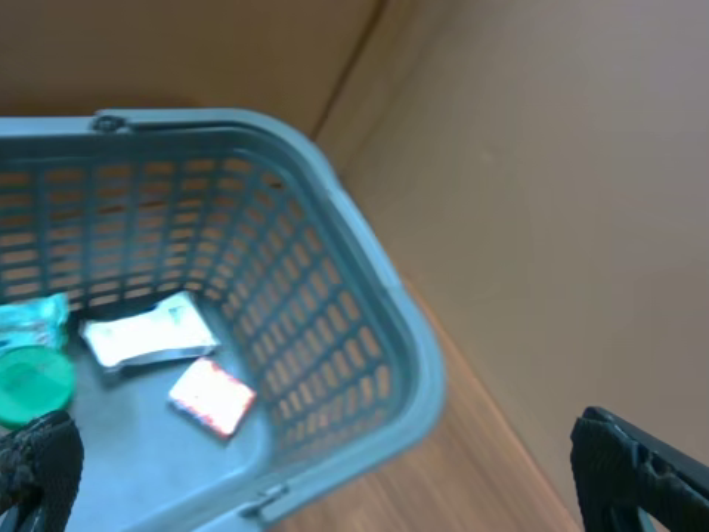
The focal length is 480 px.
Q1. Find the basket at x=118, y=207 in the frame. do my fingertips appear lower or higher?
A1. Lower

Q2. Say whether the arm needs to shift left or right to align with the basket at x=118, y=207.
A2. Left

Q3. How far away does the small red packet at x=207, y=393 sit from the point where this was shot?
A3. 49.4 centimetres

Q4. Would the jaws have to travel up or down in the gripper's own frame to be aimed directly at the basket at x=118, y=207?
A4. Down

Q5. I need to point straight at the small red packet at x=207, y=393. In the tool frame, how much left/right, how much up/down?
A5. Left by 12.5 centimetres / down by 26.3 centimetres

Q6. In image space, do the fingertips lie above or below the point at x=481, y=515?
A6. Above

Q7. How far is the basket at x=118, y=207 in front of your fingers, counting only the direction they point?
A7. 31.9 centimetres

